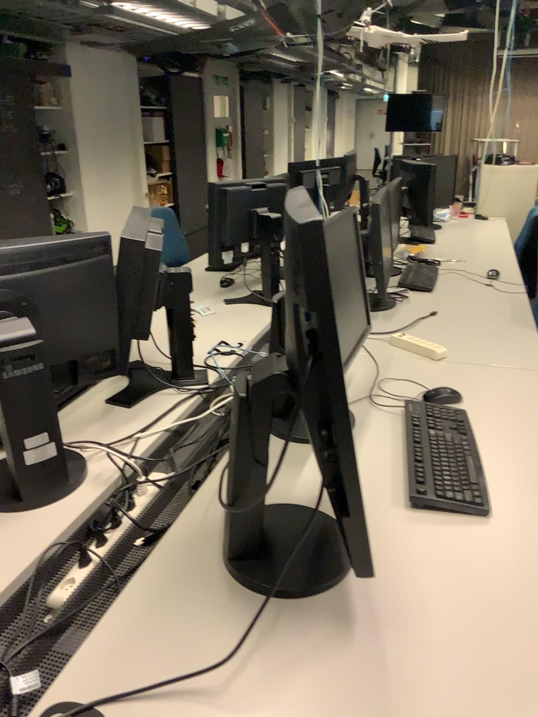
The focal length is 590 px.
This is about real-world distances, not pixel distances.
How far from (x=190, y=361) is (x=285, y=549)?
2.89 feet

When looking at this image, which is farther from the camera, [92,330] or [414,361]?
[414,361]

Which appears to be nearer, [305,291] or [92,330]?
[305,291]

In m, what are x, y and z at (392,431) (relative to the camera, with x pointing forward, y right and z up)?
(1.55, 0.32, -0.21)

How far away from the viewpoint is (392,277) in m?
2.84

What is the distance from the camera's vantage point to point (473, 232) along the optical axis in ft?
13.3

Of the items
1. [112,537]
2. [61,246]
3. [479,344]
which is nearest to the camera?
[112,537]

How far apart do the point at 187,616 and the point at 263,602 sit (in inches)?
4.9

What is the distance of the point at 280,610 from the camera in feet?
3.19

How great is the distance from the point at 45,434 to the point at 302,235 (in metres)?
0.83

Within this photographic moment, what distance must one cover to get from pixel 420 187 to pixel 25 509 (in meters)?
3.39

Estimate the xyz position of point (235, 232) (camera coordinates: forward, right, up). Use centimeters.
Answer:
(256, -14, 51)

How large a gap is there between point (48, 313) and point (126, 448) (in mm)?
377

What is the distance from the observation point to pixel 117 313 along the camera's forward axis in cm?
144

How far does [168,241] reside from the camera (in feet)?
5.67

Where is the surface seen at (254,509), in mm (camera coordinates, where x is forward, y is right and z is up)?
(1051, -23, -281)

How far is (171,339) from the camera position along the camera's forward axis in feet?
5.77

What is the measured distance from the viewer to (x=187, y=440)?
1.57 metres

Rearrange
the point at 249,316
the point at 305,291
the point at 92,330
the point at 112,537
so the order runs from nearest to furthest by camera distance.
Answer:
the point at 305,291, the point at 112,537, the point at 92,330, the point at 249,316

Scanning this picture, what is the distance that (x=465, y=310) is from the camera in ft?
8.18

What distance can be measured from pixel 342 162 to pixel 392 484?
290cm

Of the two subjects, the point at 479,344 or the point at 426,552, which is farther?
the point at 479,344

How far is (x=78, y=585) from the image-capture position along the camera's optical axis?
109 centimetres
